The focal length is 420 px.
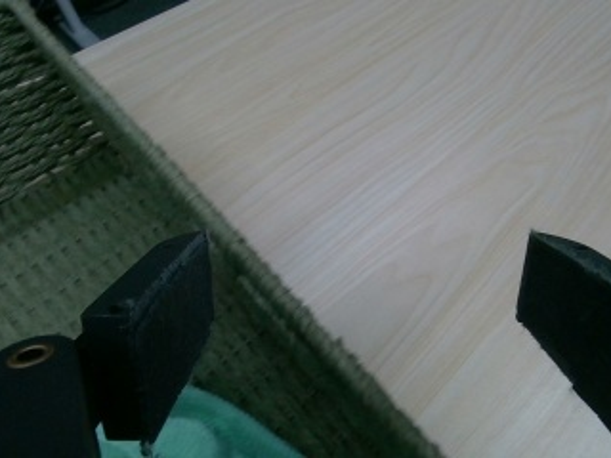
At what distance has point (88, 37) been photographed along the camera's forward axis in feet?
4.68

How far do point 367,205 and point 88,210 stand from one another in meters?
0.19

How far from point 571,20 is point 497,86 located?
139 mm

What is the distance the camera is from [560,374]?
8.81 inches

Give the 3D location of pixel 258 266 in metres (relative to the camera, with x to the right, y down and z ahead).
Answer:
(-0.015, 0.012, 0.135)

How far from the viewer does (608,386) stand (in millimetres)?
69

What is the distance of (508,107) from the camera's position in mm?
333

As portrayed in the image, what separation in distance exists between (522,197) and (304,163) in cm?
16.0

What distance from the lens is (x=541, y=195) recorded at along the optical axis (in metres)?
0.29

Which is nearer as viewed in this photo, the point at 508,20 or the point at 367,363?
the point at 367,363

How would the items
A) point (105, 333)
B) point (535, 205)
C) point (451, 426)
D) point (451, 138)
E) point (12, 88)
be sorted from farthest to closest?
point (451, 138) > point (535, 205) > point (12, 88) > point (451, 426) > point (105, 333)

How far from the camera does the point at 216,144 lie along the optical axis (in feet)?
1.07

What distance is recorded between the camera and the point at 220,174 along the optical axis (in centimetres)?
30.9

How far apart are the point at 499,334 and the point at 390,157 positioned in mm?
147

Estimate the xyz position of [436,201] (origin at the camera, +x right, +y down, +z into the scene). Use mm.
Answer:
(93, -20, 288)

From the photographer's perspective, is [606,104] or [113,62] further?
[113,62]

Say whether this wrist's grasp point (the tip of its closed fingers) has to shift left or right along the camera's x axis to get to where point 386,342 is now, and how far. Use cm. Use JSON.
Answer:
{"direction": "right", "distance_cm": 3.1}

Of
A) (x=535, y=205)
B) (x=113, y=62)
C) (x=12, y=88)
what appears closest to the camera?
(x=12, y=88)

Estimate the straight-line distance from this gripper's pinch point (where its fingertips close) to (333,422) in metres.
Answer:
0.14

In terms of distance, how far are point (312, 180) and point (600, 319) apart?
242mm

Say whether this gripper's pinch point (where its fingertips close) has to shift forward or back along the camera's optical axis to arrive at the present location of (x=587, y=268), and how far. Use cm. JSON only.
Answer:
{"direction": "back", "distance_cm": 3.9}

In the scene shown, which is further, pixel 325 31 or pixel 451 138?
pixel 325 31

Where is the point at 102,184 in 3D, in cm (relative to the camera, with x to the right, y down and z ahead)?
(-14.1, -3.1, 29.7)

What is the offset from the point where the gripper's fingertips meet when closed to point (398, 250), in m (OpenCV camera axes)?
(0.045, 0.007, 0.157)

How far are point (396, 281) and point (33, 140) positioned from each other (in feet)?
0.82

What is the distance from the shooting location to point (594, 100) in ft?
1.10

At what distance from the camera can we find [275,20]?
0.41 metres
